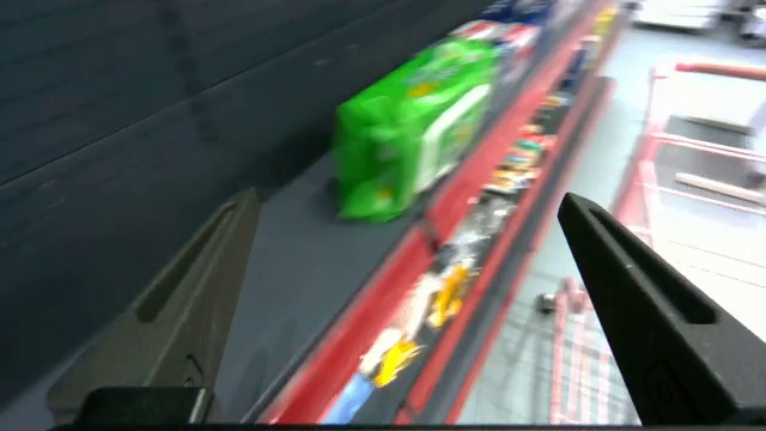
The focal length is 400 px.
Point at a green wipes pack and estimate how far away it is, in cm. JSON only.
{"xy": [411, 120], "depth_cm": 30.0}
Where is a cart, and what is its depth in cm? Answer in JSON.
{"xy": [687, 207], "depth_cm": 167.8}
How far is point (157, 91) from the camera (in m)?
0.43
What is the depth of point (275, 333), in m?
0.29
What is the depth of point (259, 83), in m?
0.53
